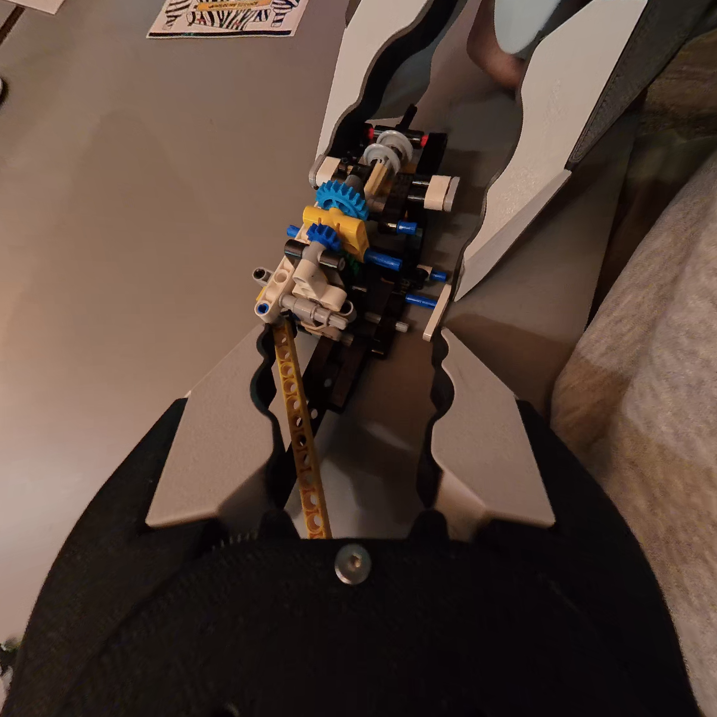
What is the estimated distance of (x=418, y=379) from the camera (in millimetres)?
150

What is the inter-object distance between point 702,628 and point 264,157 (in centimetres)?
29.1

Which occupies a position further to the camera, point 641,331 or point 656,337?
point 641,331

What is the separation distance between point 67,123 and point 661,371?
429 mm

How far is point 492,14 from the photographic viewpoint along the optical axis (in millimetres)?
131

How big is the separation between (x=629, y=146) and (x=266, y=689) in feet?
0.800

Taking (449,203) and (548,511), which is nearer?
(548,511)

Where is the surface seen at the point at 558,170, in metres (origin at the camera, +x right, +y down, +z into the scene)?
(0.070, -0.066, 0.105)

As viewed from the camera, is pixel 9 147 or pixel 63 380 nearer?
pixel 63 380

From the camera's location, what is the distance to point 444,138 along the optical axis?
140 millimetres

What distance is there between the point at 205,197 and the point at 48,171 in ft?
0.525

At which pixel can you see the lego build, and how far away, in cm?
(360, 248), 12.1 cm

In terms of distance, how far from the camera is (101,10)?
28.8 cm

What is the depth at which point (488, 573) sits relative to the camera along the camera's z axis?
0.049 m

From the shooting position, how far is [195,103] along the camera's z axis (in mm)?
231

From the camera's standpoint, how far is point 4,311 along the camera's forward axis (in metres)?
0.219

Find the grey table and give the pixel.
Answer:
[116,194]

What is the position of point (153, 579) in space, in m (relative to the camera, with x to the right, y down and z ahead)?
(-0.035, 0.038, 0.052)

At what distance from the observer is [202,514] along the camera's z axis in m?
0.061
